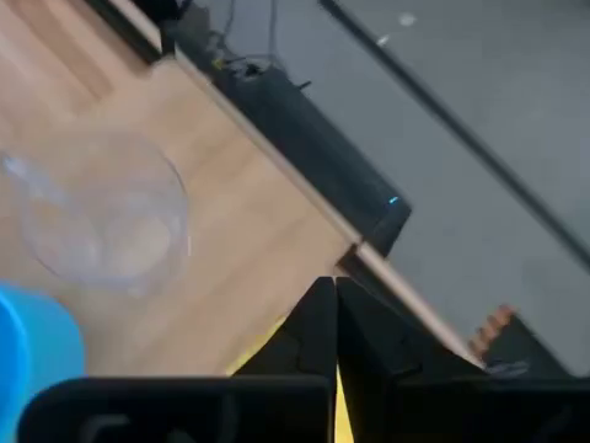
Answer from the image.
### What's the range from the camera to the spot at (468, 265)?
1) 1.46 m
2) 2.57 m
1

### What's the depth of the spot at (436, 223) in this frame?
1) 0.76 m
2) 1.48 m
2

### What distance is the spot at (114, 361) from the camera at?
1) 0.35 m
2) 0.51 m
3) 0.24 m
3

### Which lies at the greater depth: the spot at (277, 366) or the spot at (545, 283)?
1) the spot at (277, 366)
2) the spot at (545, 283)
2

### What is the Euclidean distance between the spot at (114, 361) and the spot at (277, 366)?
1) 0.13 m
2) 0.22 m
2

### How far back from the lens is the spot at (298, 26)?
1) 0.59 m
2) 0.97 m
3) 1.60 m
4) 2.64 m
3

### dist the spot at (545, 283) to the spot at (436, 223)?
1) 0.85 m
2) 0.49 m
2

### Tell me how far into the scene the spot at (585, 315) sits, measured from the camera.
1) 0.94 m
2) 1.49 m
2

